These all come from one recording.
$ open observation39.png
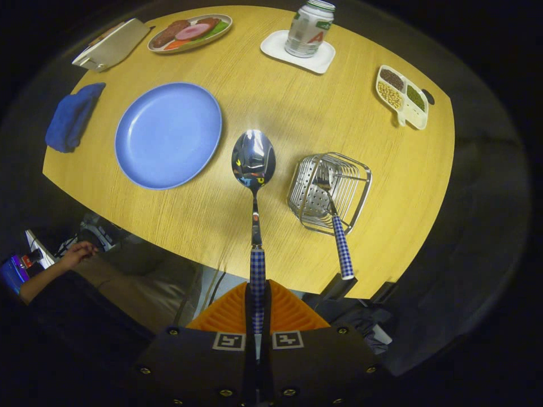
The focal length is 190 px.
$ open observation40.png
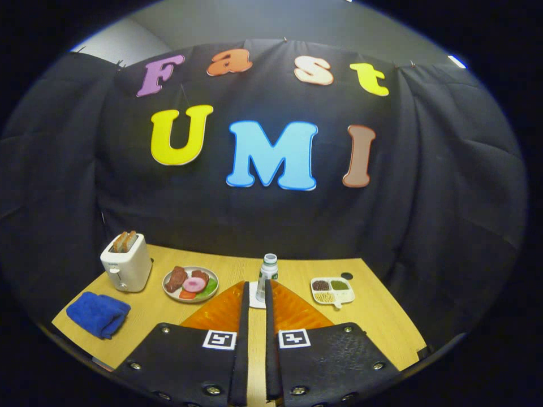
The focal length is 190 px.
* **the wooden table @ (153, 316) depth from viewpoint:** 35.6 centimetres.
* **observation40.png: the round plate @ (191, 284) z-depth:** 52.5 centimetres.
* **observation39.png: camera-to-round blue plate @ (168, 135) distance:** 25.8 centimetres.
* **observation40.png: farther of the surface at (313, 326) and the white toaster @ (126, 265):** The white toaster @ (126, 265).
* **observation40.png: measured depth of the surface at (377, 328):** 36.1 centimetres.
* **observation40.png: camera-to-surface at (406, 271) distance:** 70.8 centimetres.
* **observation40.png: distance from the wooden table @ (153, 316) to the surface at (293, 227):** 66.9 centimetres.
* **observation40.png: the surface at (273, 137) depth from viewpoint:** 70.7 centimetres.
